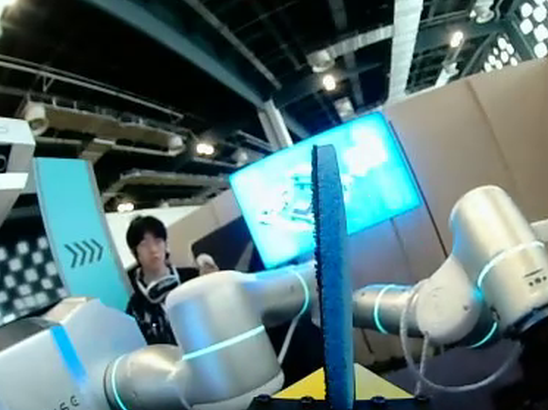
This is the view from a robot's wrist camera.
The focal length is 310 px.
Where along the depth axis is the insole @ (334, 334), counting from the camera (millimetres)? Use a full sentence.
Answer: The insole @ (334, 334) has a depth from the camera of 71 mm.
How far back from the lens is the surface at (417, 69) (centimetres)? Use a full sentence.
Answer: The distance between the lens and the surface at (417, 69) is 602.5 cm.
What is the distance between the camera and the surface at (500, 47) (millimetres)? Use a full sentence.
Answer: The surface at (500, 47) has a depth from the camera of 4311 mm.
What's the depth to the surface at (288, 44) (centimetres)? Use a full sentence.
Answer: In this image, the depth of the surface at (288, 44) is roughly 516.6 cm.
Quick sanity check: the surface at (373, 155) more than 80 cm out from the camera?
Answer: Yes.
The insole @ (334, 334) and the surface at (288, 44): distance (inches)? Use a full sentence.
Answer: The straight-line distance between the insole @ (334, 334) and the surface at (288, 44) is 232.4 in.
